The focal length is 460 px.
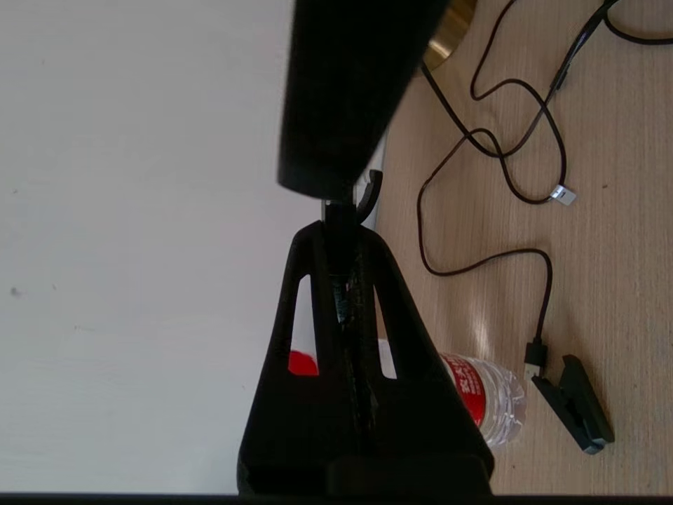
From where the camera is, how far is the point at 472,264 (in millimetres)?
456

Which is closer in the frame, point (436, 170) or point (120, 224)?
point (120, 224)

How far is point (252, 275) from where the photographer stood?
18.11 inches

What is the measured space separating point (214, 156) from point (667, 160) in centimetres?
37.4

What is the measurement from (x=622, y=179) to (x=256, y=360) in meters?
0.353

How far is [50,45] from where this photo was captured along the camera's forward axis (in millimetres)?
366

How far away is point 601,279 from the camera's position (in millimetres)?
358

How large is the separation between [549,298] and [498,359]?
0.068 meters

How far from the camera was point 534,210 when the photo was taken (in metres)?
0.418

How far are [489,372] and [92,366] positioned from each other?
316 millimetres

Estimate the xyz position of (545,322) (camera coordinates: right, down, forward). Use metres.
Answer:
(0.168, 0.057, 0.382)

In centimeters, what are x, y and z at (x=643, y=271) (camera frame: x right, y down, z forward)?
(21.5, 1.4, 33.8)

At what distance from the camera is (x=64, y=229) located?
0.357m

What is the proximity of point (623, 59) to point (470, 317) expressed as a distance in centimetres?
24.8

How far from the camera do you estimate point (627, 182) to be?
0.363m

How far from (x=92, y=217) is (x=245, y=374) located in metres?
0.203

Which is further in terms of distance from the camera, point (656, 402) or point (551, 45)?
point (551, 45)

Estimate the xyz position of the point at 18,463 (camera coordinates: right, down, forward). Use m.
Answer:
(-0.238, 0.159, 0.319)

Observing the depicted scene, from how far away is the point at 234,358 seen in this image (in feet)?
1.438

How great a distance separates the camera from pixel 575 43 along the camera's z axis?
0.423m
